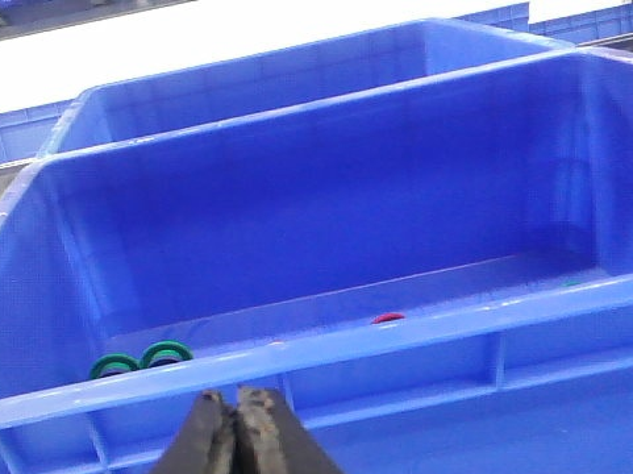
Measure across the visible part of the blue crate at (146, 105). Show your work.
Physical size ~ 42.8 cm
Opposite edges: (56, 125), (510, 31)
Apparent size = sqrt((510 - 56)**2 + (125 - 31)**2) = 464 px
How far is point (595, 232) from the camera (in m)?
0.500
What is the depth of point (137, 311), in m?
0.535
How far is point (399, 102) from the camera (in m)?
0.476
